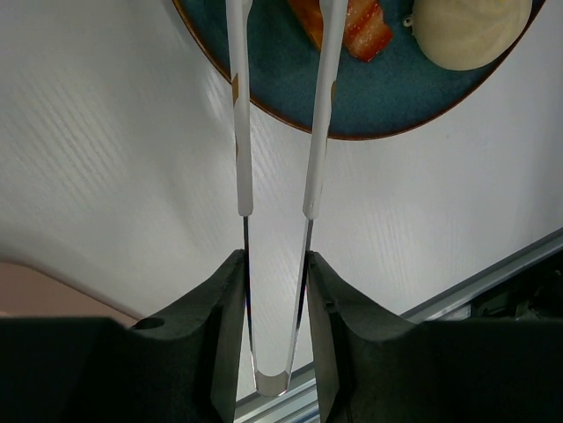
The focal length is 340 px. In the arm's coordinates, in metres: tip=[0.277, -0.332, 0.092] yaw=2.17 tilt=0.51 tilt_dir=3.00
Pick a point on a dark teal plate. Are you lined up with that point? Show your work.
Dark teal plate: pixel (388, 96)
Spot straight below the gripper: (235, 188)
Error right in the picture ≈ 0.085 m
Error up in the picture ≈ 0.054 m
Picture right, in the arm's axes = (cos(yaw), sin(yaw)) = (cos(2.17), sin(2.17)) = (-0.564, 0.826)
Picture up, in the arm's axes = (-sin(yaw), cos(yaw)) = (-0.826, -0.564)
Move = error right × picture right + error up × picture up = 0.085 × (-0.564, 0.826) + 0.054 × (-0.826, -0.564) = (-0.093, 0.040) m
Target = tip + move = (0.277, -0.332) + (-0.093, 0.040) = (0.184, -0.292) m
Length of the move = √((-0.093)² + 0.040²) = 0.101 m
Lined up (within 0.02 m)? 0.101 ≥ 0.02, so no
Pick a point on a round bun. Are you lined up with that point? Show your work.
Round bun: pixel (462, 34)
Spot straight below the gripper: (235, 188)
Error right in the picture ≈ 0.106 m
Error up in the picture ≈ 0.088 m
Picture right, in the arm's axes = (cos(yaw), sin(yaw)) = (cos(2.17), sin(2.17)) = (-0.564, 0.826)
Picture up, in the arm's axes = (-sin(yaw), cos(yaw)) = (-0.826, -0.564)
Move = error right × picture right + error up × picture up = 0.106 × (-0.564, 0.826) + 0.088 × (-0.826, -0.564) = (-0.132, 0.038) m
Target = tip + move = (0.277, -0.332) + (-0.132, 0.038) = (0.145, -0.294) m
Length of the move = √((-0.132)² + 0.038²) = 0.137 m
Lined up (within 0.02 m)? 0.137 ≥ 0.02, so no
